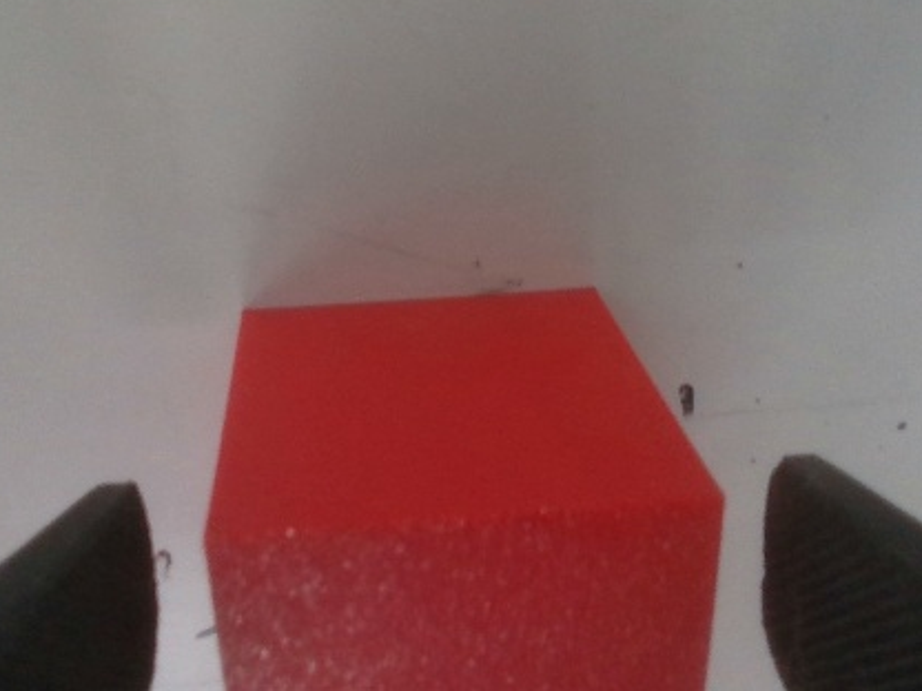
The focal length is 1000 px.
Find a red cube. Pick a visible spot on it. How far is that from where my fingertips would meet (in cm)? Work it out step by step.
Where the fingertips would meet: pixel (469, 554), depth ≈ 11.9 cm
Red cube: pixel (464, 528), depth ≈ 9.4 cm
Ahead = object depth - fingertip depth = 9.4 - 11.9 = -2.5 cm
Right of the fingertips ≈ -0.1 cm
Down from the fingertips ≈ -0.9 cm
Straight-line distance = √(ahead² + right² + down²) = √((-2.5)² + (-0.1)² + (-0.9)²) = 2.7 cm
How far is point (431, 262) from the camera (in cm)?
13.4
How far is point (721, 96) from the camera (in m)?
0.131
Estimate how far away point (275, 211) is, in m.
0.129
